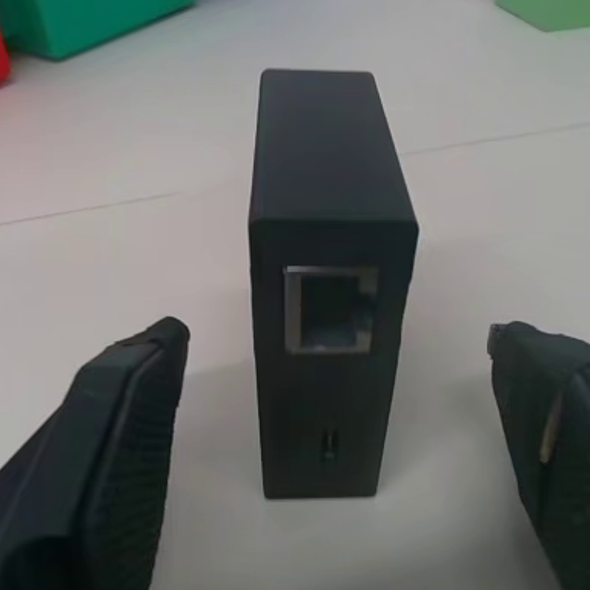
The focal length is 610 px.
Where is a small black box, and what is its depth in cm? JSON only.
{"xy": [332, 220], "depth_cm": 7.5}
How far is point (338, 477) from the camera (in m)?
0.099
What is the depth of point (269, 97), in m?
0.108
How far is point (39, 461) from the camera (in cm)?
6.3
